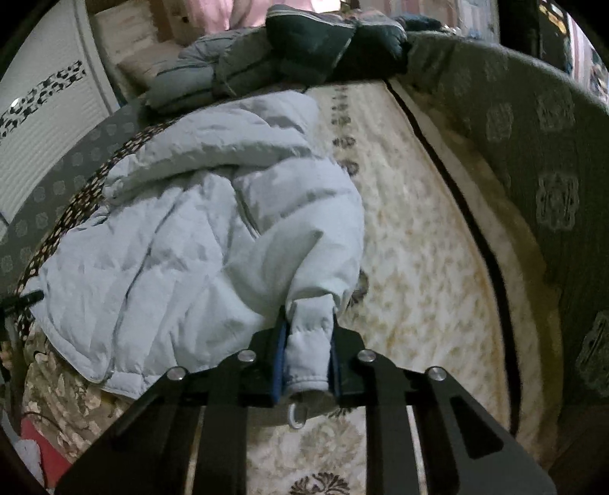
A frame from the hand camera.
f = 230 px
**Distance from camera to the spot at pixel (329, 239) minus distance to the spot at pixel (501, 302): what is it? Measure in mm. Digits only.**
-26

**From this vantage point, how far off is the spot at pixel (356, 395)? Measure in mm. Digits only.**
63

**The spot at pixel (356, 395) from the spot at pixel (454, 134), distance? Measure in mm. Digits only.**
474

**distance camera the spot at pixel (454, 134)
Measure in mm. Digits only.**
343

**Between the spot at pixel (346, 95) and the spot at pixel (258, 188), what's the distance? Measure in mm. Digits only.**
573

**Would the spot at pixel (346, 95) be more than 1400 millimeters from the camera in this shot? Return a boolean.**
False

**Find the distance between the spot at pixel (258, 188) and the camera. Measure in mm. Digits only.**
255

